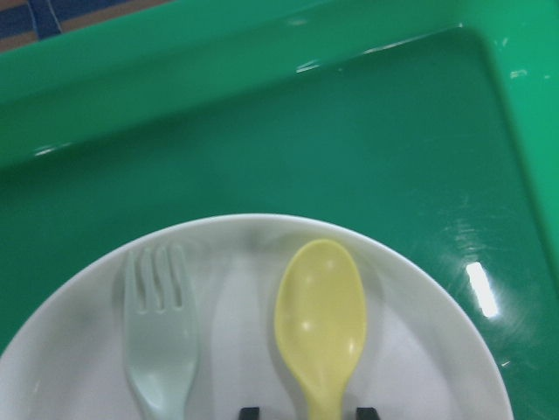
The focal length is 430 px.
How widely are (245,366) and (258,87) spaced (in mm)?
102

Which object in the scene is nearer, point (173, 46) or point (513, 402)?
point (173, 46)

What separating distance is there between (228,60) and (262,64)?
1.3cm

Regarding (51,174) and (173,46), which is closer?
(173,46)

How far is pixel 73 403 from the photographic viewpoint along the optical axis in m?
0.148

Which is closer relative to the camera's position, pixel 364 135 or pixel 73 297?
pixel 73 297

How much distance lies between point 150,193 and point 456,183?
116 mm

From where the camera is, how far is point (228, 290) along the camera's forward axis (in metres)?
0.153

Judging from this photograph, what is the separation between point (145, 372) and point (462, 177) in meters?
0.136

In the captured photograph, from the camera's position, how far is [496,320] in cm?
16.6

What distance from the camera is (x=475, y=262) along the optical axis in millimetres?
165

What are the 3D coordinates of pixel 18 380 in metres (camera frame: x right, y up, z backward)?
(-0.099, -0.056, -0.140)

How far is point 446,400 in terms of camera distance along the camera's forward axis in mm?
159

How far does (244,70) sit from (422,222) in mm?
86

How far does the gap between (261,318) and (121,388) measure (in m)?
0.055

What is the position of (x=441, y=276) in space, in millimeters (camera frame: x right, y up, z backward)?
(48, -25, -165)

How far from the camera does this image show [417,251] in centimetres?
16.4

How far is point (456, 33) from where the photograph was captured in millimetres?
166

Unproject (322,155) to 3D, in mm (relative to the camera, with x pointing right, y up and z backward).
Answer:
(2, 21, -162)

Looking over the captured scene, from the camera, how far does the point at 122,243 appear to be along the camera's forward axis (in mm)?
156

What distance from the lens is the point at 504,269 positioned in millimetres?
166
